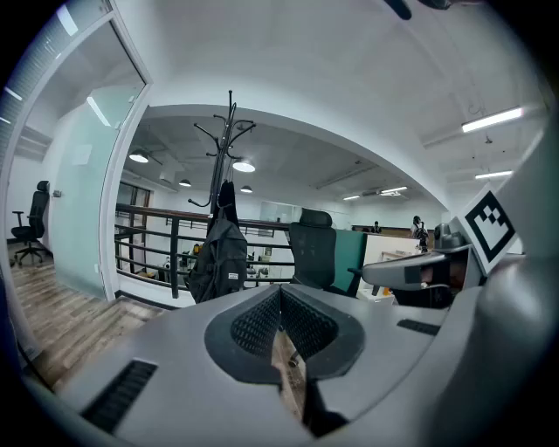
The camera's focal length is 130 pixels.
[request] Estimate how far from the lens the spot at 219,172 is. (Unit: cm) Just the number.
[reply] 68.5
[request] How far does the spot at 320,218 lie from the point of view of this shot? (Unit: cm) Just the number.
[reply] 121.5
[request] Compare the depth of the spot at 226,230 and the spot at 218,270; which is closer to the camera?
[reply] spot at 218,270
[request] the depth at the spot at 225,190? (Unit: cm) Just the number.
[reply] 70.9
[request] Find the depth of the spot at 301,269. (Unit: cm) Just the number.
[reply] 102.6
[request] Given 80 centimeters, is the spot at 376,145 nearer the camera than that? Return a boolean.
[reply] false
